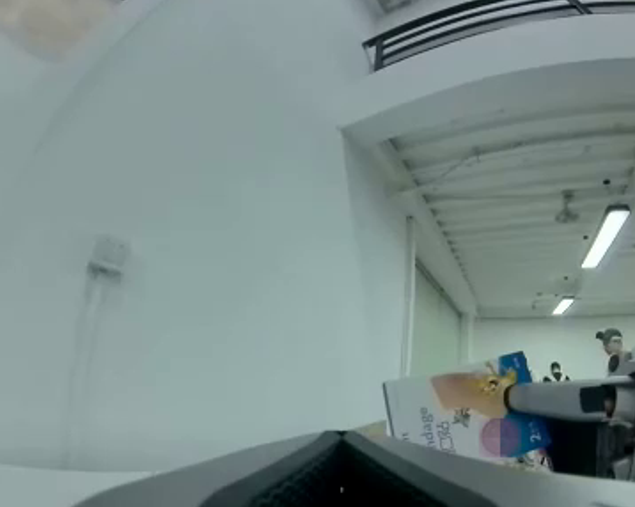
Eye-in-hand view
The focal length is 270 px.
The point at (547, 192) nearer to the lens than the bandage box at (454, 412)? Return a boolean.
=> false
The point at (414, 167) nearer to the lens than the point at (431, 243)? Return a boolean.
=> true
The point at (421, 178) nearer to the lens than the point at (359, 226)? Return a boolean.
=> false
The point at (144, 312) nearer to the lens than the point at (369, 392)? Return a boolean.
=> true
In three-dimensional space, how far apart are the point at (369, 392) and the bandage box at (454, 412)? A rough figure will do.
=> Straight line: 5 ft.
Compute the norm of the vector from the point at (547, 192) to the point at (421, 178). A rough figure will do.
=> I'd say 4 ft.
